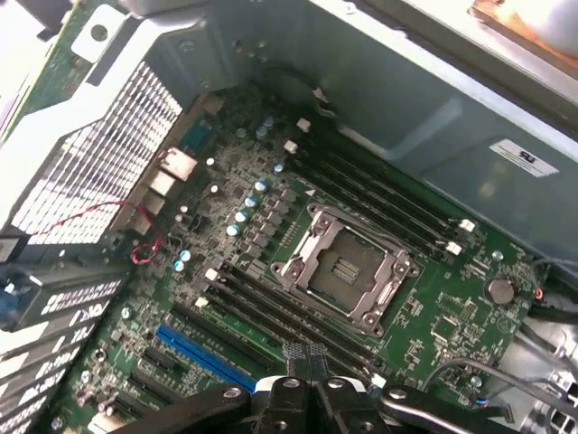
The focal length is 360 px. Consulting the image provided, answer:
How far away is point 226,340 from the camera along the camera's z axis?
279 mm

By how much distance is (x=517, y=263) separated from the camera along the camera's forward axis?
28.9 centimetres

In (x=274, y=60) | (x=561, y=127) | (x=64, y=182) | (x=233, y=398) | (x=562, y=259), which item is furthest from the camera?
(x=562, y=259)

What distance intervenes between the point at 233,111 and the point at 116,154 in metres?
0.112

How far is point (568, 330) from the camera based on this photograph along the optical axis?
0.990 ft

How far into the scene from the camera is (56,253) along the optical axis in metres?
0.211

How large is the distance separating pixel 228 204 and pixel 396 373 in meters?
0.192

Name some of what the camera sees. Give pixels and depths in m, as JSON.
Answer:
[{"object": "white case sticker", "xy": [523, 156], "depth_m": 0.179}]

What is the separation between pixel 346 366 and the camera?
0.918ft

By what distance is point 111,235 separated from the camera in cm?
26.2

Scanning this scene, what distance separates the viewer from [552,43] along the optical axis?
31.7 cm

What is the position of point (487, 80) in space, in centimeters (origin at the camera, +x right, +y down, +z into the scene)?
(8.1, -5.7, 14.3)

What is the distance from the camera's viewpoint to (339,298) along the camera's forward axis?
0.284 metres

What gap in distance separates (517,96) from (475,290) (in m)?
0.190

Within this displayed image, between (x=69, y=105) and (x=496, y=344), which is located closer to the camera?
(x=69, y=105)

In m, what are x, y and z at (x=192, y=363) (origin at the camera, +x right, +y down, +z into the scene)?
(-0.076, 0.114, 0.283)

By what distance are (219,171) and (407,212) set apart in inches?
6.15

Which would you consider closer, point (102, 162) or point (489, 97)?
point (489, 97)
